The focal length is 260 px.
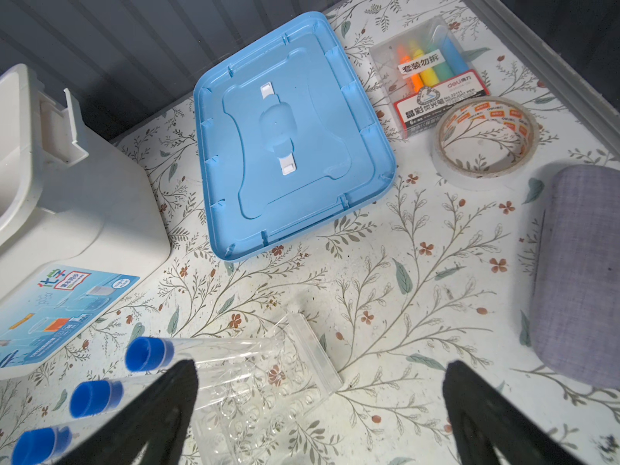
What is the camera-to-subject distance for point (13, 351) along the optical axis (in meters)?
0.32

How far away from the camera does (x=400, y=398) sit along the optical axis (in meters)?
0.23

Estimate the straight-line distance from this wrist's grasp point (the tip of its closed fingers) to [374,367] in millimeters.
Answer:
173

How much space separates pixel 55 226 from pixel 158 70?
354mm

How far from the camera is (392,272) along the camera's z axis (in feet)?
0.86

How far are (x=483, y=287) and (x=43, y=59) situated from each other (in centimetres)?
66.6

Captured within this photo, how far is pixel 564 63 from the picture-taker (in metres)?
0.31

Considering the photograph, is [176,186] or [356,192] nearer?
[356,192]

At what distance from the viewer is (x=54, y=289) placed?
0.29 meters

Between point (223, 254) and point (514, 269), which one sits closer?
point (514, 269)

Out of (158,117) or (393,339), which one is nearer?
(393,339)

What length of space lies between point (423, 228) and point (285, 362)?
192 mm

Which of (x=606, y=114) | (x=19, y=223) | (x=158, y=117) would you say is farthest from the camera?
(x=158, y=117)

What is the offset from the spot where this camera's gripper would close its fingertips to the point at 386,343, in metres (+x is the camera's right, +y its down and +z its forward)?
(0.069, 0.050, 0.150)

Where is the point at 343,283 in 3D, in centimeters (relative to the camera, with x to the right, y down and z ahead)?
(3.5, 5.0, 27.7)

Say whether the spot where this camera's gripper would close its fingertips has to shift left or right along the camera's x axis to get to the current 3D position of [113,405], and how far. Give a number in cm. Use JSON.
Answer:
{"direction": "left", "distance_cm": 11.1}

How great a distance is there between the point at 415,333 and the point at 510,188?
0.16 meters

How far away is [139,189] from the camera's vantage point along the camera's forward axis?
0.38 metres

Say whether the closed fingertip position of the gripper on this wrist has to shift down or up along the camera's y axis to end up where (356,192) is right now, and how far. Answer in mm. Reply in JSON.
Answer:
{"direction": "up", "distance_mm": 93}

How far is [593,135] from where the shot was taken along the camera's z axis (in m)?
0.23

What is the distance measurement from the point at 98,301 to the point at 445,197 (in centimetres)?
42.9

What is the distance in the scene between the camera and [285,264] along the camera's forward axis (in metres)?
0.31

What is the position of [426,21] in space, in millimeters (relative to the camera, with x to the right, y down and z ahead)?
(156, -263, 334)

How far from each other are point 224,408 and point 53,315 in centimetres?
22.5

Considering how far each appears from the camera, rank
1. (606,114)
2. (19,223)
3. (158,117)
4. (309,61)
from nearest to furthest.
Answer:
(19,223)
(606,114)
(309,61)
(158,117)

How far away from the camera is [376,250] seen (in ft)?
0.90

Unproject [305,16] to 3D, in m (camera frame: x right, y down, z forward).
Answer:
(-0.007, -0.320, 0.405)
